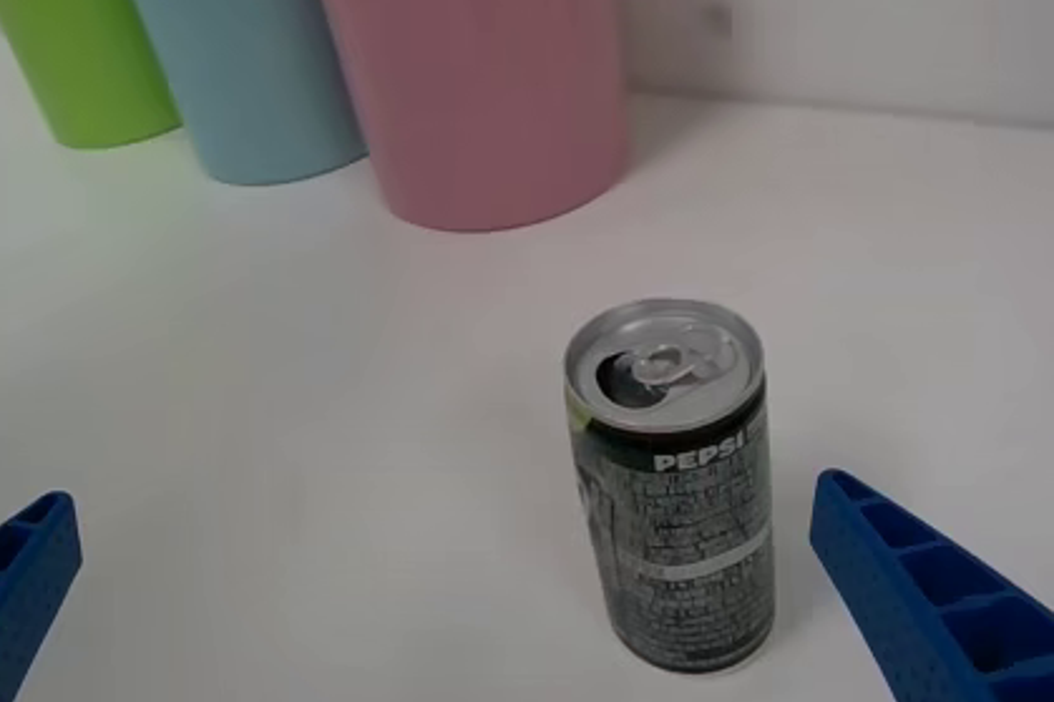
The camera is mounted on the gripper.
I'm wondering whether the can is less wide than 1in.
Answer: No
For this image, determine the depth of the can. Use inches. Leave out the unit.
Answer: 9.8
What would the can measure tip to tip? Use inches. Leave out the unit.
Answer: 4.4
